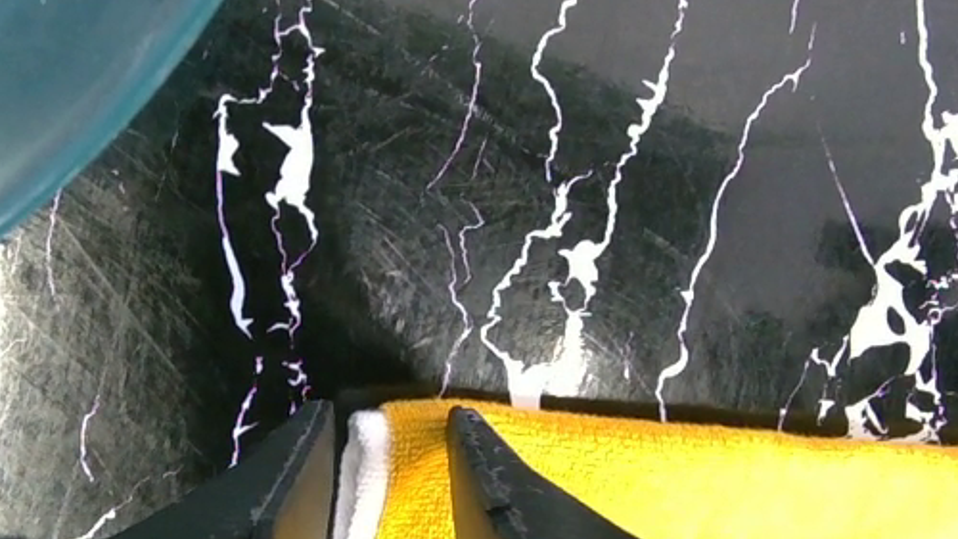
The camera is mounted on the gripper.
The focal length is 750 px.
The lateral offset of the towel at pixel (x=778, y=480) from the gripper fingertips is 9 cm right.
